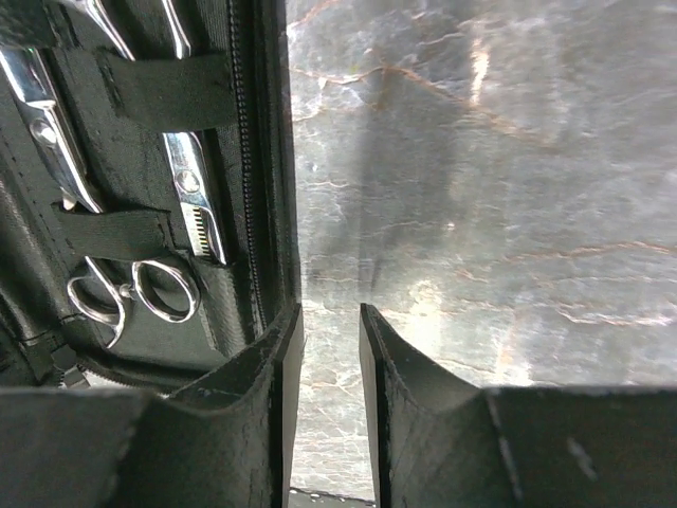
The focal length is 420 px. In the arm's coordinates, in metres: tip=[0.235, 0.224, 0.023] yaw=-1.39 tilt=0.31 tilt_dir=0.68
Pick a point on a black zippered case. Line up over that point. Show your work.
Black zippered case: at (116, 108)
Where the gripper would land: (335, 294)
Error right in the image ~ -0.060 m
Error up in the image ~ 0.070 m
Image right, in the arm's axes = (cos(yaw), sin(yaw)) = (cos(-1.39), sin(-1.39)) = (0.180, -0.984)
Image up, in the arm's axes = (-sin(yaw), cos(yaw)) = (0.984, 0.180)
Move = error right * image right + error up * image up = -0.060 * (0.180, -0.984) + 0.070 * (0.984, 0.180) = (0.058, 0.072) m
Goal = tip + move = (0.235, 0.224) + (0.058, 0.072) = (0.293, 0.296) m
Length of the move = sqrt(0.058**2 + 0.072**2) = 0.092 m
Lined up to begin with (within 0.02 m)? 0.092 >= 0.02, so no
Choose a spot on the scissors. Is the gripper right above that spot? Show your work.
Scissors: at (24, 66)
Where the gripper would land: (335, 294)
Error right in the image ~ -0.083 m
Error up in the image ~ 0.081 m
Image right, in the arm's axes = (cos(yaw), sin(yaw)) = (cos(-1.39), sin(-1.39)) = (0.180, -0.984)
Image up, in the arm's axes = (-sin(yaw), cos(yaw)) = (0.984, 0.180)
Move = error right * image right + error up * image up = -0.083 * (0.180, -0.984) + 0.081 * (0.984, 0.180) = (0.065, 0.096) m
Goal = tip + move = (0.235, 0.224) + (0.065, 0.096) = (0.300, 0.320) m
Length of the move = sqrt(0.065**2 + 0.096**2) = 0.116 m
Lined up (within 0.02 m)? 0.116 >= 0.02, so no
